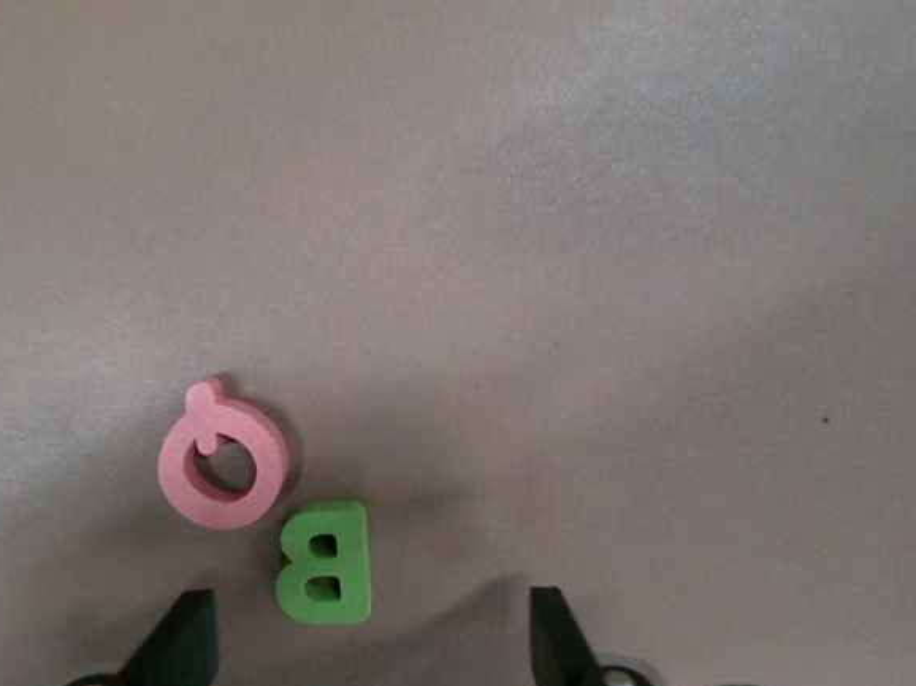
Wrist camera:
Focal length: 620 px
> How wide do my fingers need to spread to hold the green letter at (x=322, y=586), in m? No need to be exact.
I'd say 0.02 m.
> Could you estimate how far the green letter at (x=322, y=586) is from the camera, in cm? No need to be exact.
Somewhere near 16 cm.
